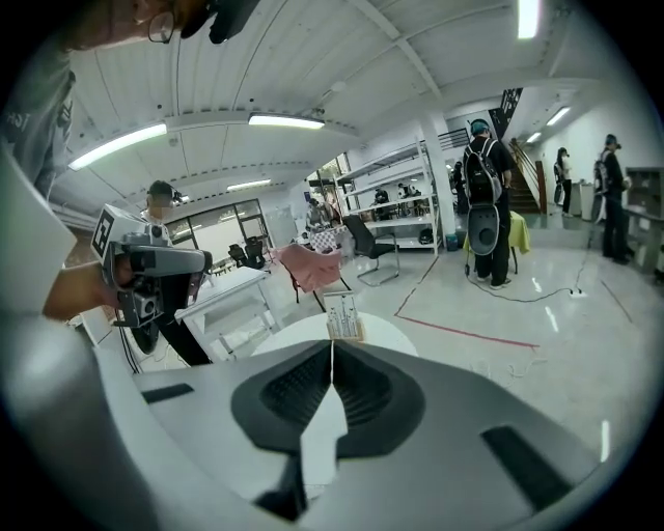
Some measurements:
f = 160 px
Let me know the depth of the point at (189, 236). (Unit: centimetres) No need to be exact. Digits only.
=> 380
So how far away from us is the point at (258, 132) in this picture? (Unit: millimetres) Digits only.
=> 2115
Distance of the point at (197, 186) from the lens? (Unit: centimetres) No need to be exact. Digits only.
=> 288
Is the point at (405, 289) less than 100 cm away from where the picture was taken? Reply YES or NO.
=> NO
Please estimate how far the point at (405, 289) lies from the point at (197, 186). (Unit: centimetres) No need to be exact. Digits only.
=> 477
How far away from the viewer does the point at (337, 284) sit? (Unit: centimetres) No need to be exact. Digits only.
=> 231
